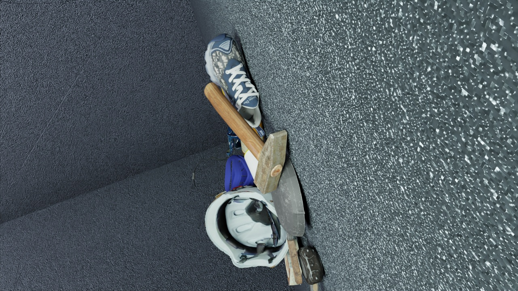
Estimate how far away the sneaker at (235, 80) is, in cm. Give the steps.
Opposite edges: (219, 35), (263, 140)
Actual span across the line of sight ≈ 28.3 cm
Apparent span = √((263 − 219)² + (140 − 35)²) = 114 px
Focal length ≈ 370 px
Distance from the camera = focal length × actual span / apparent span = 370 × 28.3 / 114 = 91.9 cm
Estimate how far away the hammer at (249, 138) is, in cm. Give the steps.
Opposite edges: (211, 82), (272, 191)
Actual span across the line of sight ≈ 27.9 cm
Apparent span = √((272 − 211)² + (191 − 82)²) = 125 px
Distance from the camera = focal length × actual span / apparent span = 370 × 27.9 / 125 = 82.6 cm
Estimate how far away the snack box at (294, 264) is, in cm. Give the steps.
Opposite edges: (289, 239), (295, 285)
Actual span across the line of sight ≈ 14.4 cm
Apparent span = √((295 − 289)² + (285 − 239)²) = 46 px
Distance from the camera = focal length × actual span / apparent span = 370 × 14.4 / 46 = 115.8 cm
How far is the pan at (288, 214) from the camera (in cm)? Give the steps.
Opposite edges: (281, 175), (301, 282)
Actual span across the line of sight ≈ 26.0 cm
Apparent span = √((301 − 281)² + (282 − 175)²) = 109 px
Distance from the camera = focal length × actual span / apparent span = 370 × 26.0 / 109 = 88.3 cm
